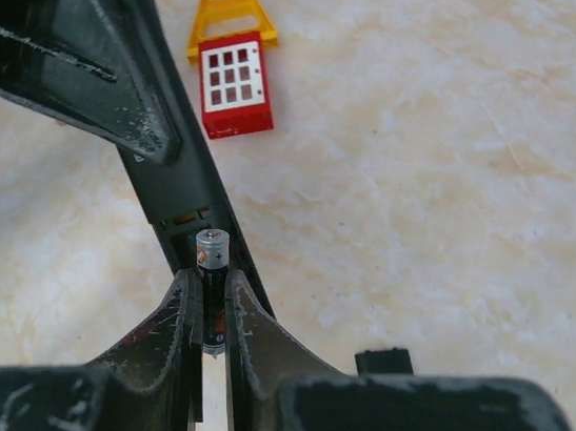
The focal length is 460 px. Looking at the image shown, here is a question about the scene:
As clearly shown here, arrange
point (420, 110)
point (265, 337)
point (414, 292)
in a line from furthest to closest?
1. point (420, 110)
2. point (414, 292)
3. point (265, 337)

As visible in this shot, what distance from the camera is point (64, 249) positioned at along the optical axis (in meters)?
0.407

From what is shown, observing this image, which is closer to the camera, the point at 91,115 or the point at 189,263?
the point at 91,115

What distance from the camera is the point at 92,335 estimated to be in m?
0.375

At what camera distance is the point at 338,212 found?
40.3 centimetres

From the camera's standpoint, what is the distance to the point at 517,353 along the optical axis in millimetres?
352

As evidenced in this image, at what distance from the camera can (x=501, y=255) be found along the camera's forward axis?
38.0 cm

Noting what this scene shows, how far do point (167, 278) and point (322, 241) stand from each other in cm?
13.8

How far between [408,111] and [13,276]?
1.316 ft

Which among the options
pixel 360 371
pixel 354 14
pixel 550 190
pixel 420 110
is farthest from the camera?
pixel 354 14

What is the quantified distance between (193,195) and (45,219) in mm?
310

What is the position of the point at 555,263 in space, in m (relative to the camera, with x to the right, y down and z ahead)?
(0.202, 0.037, 0.375)

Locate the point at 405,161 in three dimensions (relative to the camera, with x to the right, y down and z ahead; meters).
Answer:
(0.102, -0.048, 0.417)

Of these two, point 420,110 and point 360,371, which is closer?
point 360,371

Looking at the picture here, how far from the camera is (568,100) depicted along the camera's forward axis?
42.8 centimetres

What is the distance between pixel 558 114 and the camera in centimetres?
42.4

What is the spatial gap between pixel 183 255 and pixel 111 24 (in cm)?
9.6

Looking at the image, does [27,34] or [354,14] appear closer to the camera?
[27,34]

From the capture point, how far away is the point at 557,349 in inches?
13.82

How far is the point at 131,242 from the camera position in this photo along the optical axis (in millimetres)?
406

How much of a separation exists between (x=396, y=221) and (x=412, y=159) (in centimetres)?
6.1

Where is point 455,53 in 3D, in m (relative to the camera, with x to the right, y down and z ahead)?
(0.157, -0.155, 0.457)

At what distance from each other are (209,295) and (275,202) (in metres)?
0.277
